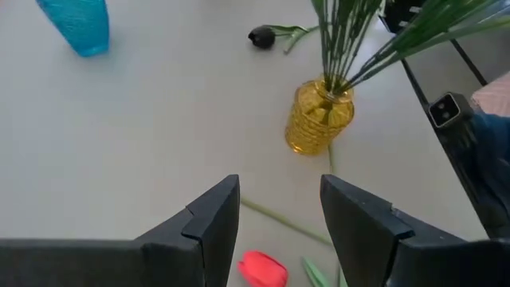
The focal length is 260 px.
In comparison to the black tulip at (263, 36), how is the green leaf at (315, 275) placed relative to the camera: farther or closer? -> closer
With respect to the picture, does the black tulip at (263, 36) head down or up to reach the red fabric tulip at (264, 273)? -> down
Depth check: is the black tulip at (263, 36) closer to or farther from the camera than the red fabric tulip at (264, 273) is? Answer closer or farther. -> farther
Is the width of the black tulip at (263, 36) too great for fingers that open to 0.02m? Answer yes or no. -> yes
